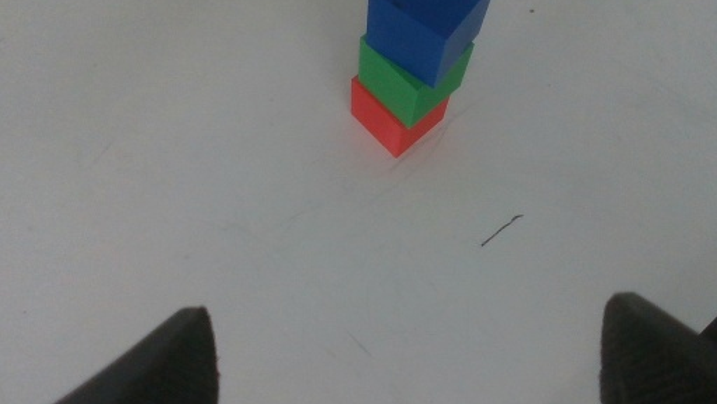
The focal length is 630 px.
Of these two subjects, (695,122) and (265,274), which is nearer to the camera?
(265,274)

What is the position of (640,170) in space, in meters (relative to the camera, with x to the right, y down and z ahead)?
(0.205, -0.023, 0.450)

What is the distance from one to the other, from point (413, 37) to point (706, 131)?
267 millimetres

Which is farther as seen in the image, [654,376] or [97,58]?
[97,58]

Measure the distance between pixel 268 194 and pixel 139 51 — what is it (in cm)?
15.7

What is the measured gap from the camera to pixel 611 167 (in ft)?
1.481

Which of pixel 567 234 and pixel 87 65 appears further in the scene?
pixel 87 65

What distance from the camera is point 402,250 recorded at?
0.430 meters

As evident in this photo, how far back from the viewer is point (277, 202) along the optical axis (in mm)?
445

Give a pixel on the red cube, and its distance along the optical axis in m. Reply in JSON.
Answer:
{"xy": [390, 122], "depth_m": 0.403}

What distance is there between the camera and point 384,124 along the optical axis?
41.7 cm

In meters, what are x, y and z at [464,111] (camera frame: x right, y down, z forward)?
(0.079, -0.068, 0.469)

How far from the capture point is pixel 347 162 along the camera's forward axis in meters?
0.455

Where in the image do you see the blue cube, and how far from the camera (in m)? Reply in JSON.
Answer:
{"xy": [430, 10], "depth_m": 0.325}

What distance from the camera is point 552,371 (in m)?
0.400

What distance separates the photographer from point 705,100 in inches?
18.54

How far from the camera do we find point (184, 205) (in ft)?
1.461

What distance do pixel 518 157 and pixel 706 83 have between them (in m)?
0.166

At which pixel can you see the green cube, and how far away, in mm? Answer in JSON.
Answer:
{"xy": [411, 82], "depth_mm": 351}

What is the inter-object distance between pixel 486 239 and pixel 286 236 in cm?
13.7
